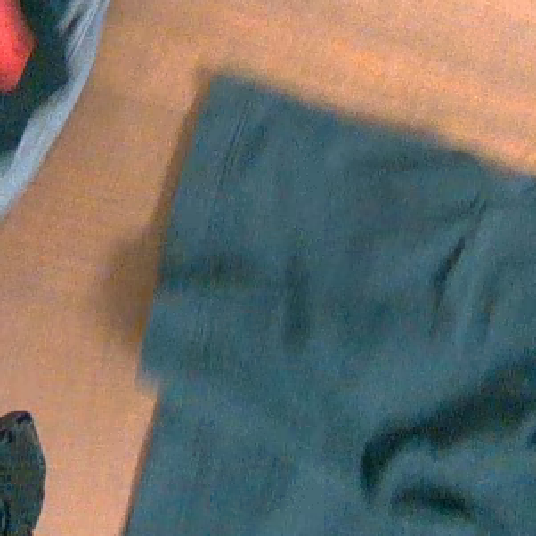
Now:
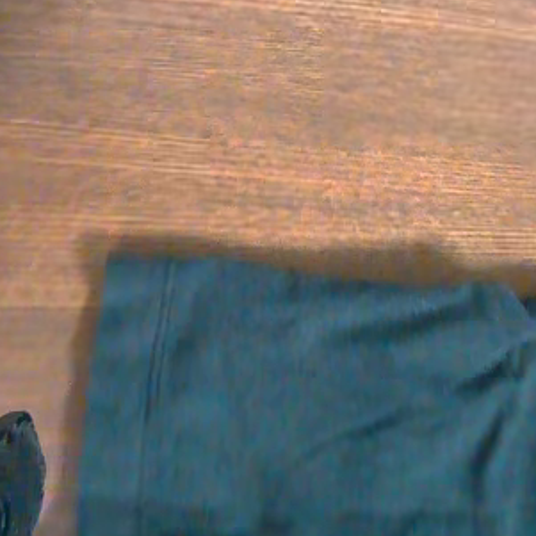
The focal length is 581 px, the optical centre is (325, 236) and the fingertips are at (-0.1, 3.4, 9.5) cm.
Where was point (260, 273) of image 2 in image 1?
[311, 110]
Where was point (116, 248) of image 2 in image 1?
[219, 73]
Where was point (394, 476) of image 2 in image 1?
[382, 269]
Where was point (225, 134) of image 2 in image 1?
[306, 19]
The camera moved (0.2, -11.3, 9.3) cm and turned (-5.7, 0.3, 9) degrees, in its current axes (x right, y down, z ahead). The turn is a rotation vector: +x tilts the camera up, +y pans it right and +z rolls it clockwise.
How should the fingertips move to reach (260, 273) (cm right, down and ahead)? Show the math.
Same point in image 1: (311, 110)
Lens distortion: small
Corrected for the turn = (311, 110) rotated by (5.7, -0.3, -9) degrees = (283, 52)
Parallax in y = 52 - 273 = -221 px
Pixels from centre = 52 - 236 = -184 px
Depth = (focal length * move down - pixels from centre * move ahead) / parallax = (581 * (-11.3) - (-184) * 9.3) / (-221) = (-6565.3 - (-1711.2)) / (-221) = -4854.1 / (-221) = 22.0 cm
Right of the camera = (x - centre x) * depth / focal length = (260 - 325) * 22.0 / 581 = -2.5 cm
Down from the camera = (y - centre y) * depth / focal length = (273 - 236) * 22.0 / 581 = 1.4 cm
Offset = (right, down, depth) - fingertips = (-2.5, 1.4, 22.0) - (-0.1, 3.4, 9.5) = (-2.4, -2.0, 12.5) cm
Between the fingers? no
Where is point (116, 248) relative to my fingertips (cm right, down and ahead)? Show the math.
Same point in image 1: (219, 73)
Lens distortion: small
Corrected for the turn = (219, 73) rotated by (5.7, -0.3, -9) degrees = (183, 28)
Parallax in y = 28 - 248 = -220 px
Pixels from centre = 28 - 236 = -208 px
Depth = (focal length * move down - pixels from centre * move ahead) / parallax = (581 * (-11.3) - (-208) * 9.3) / (-220) = (-6565.3 - (-1934.4)) / (-220) = -4630.9 / (-220) = 21.0 cm
Right of the camera = (x - centre x) * depth / focal length = (116 - 325) * 21.0 / 581 = -7.6 cm
Down from the camera = (y - centre y) * depth / focal length = (248 - 236) * 21.0 / 581 = 0.4 cm
Offset = (right, down, depth) - fingertips = (-7.6, 0.4, 21.0) - (-0.1, 3.4, 9.5) = (-7.5, -3.0, 11.5) cm
Between the fingers? no
